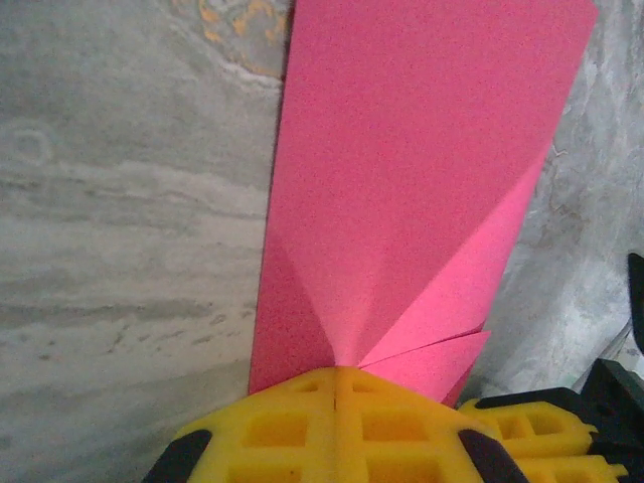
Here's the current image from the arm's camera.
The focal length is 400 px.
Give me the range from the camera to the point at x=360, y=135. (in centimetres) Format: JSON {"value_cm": 7.0}
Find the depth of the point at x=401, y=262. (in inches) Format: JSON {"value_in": 3.7}
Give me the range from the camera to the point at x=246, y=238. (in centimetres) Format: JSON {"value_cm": 6.3}
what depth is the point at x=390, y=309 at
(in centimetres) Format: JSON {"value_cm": 10.0}
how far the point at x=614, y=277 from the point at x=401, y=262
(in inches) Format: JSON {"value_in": 11.9}
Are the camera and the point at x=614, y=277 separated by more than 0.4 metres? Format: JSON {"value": false}
